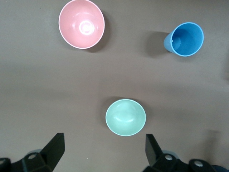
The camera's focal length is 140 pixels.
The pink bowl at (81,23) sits 441mm from the camera.
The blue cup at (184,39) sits 423mm from the camera.
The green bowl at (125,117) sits 515mm from the camera.
